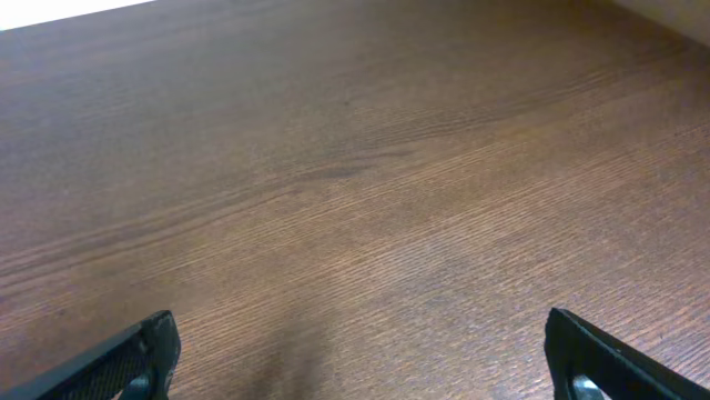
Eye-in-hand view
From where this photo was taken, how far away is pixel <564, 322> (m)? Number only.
0.083
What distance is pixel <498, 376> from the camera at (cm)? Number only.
19.4
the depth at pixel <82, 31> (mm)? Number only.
451
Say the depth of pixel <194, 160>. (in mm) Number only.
302
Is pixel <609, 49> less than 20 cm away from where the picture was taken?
no
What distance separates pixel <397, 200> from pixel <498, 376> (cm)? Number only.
13.0
